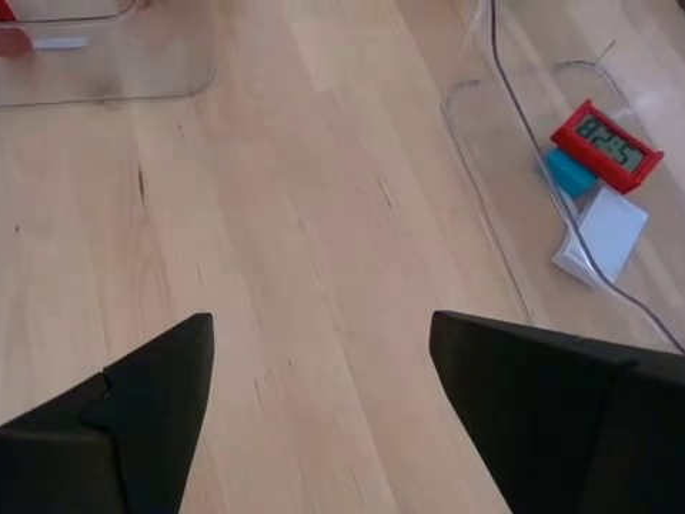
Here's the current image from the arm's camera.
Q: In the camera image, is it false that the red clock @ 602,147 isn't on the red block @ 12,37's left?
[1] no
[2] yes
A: [1]
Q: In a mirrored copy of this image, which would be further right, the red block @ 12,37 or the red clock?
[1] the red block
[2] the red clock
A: [1]
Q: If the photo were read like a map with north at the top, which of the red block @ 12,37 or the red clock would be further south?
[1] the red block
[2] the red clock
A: [2]
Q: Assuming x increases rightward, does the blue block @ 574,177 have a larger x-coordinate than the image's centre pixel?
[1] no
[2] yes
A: [2]
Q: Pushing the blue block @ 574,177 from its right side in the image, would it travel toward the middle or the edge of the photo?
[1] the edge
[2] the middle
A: [2]
